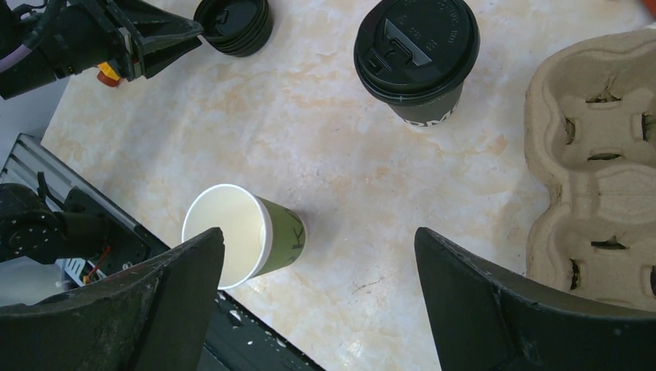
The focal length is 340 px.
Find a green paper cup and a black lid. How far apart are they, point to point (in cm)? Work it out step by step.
Green paper cup: pixel (226, 209), depth ≈ 30.8 cm
Black lid: pixel (418, 42), depth ≈ 23.6 cm
Offset across the image ≈ 20.0 cm
Depth offset = 30.8 - 23.6 = 7.2 cm
Total distance = √(offset across the image² + depth offset²) = √(20.0² + 7.2²) = 21.3 cm
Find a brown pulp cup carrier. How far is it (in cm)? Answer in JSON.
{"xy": [591, 94], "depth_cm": 25.4}
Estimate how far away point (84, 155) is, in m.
0.540
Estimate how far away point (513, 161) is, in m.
0.308
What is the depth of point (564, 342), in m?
0.057
